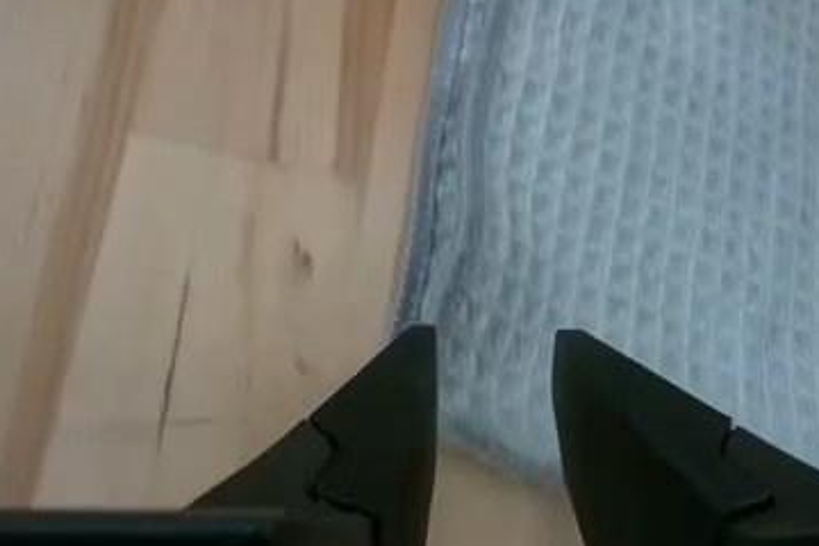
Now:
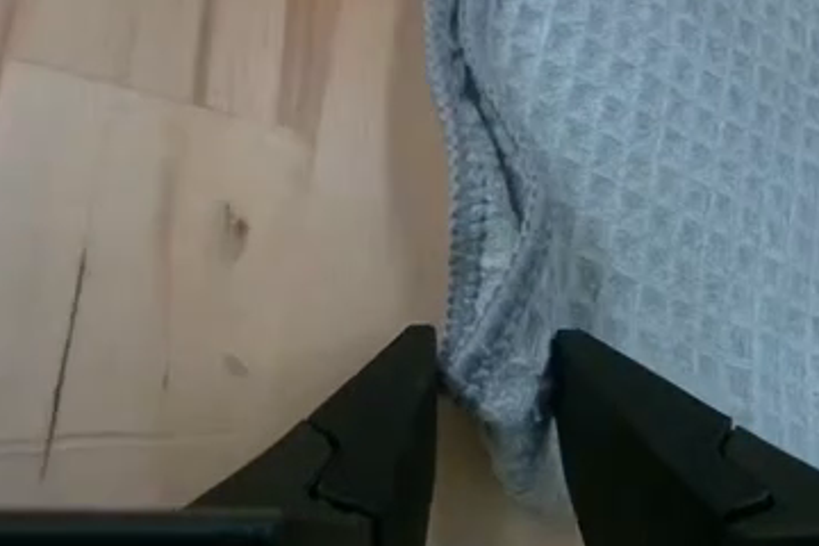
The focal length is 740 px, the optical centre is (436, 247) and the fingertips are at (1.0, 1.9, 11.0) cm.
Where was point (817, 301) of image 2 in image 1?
[797, 318]
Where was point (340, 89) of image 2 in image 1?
[381, 153]
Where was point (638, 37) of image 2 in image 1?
[627, 102]
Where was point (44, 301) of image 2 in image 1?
[157, 319]
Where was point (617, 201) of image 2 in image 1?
[611, 237]
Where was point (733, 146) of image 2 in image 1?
[715, 189]
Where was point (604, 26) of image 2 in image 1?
[597, 94]
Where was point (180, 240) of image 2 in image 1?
[259, 267]
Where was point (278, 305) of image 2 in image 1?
[331, 324]
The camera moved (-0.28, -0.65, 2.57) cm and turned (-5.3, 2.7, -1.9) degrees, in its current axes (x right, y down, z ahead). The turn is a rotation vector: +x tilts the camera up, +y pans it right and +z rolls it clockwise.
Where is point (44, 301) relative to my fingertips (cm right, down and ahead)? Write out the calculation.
Match in image 1: (157, 319)
Lens distortion: small
Corrected for the turn = (157, 319) rotated by (5.3, -2.7, 1.9) degrees = (117, 241)
Shift in x = 117 - 44 = 73 px
Pixels from centre = 117 - 436 = -319 px
Depth = (focal length * move right - pixels from centre * move ahead) / shift = (740 * (-0.28) - (-319) * 2.57) / 73 = (-207.2 - (-819.83)) / 73 = 612.63 / 73 = 8.4 cm
Right of the camera = (x - centre x) * depth / focal length = (44 - 436) * 8.4 / 740 = -4.4 cm
Down from the camera = (y - centre y) * depth / focal length = (301 - 247) * 8.4 / 740 = 0.6 cm
From the fingertips = (right, down, depth) - fingertips = (-4.4, 0.6, 8.4) - (1.0, 1.9, 11.0) = (-5.4, -1.3, -2.6) cm
Would closing now pinch that exact spot? no
